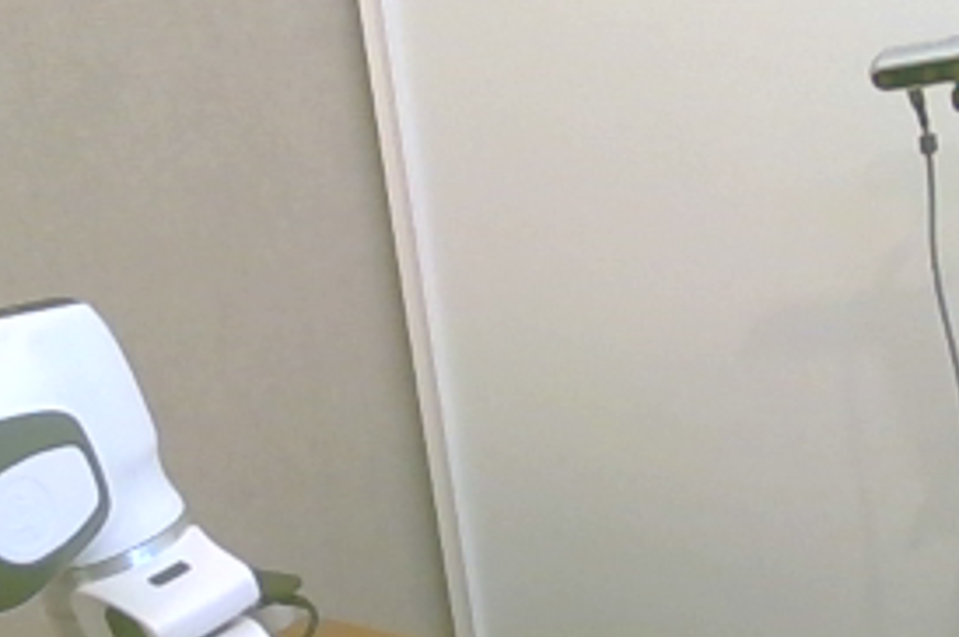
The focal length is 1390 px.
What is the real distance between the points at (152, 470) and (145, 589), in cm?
6.3
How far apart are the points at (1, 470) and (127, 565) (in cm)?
10.5
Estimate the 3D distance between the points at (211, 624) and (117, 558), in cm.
6.2
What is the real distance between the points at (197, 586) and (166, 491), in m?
0.061
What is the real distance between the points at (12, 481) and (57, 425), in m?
0.041
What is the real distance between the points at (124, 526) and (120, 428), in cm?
5.0
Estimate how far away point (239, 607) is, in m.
0.700
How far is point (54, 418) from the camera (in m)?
0.657
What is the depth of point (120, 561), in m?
0.706
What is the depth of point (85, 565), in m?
0.707
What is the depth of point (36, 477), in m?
0.636
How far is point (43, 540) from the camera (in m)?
0.637
